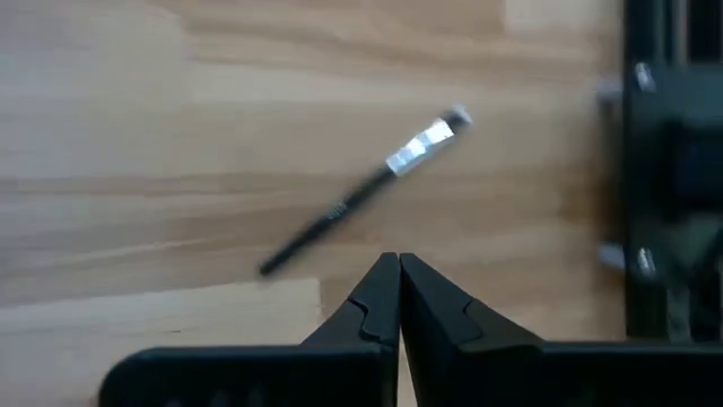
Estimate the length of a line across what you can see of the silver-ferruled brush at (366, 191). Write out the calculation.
True size ≈ 14.6 cm
Endpoints: (262, 275), (465, 112)
Size in pixels = √((465 − 262)² + (275 − 112)²) = 260 px
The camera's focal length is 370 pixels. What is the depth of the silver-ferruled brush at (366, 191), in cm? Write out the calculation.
Distance = focal length × true size ÷ size in pixels = 370 × 14.6 ÷ 260 = 20.8 cm
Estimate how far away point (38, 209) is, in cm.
15.7
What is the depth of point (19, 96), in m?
0.15
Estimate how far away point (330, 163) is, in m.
0.19
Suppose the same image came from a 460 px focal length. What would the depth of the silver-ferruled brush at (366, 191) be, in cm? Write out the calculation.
Distance = focal length × true size ÷ size in pixels = 460 × 14.6 ÷ 260 = 25.8 cm
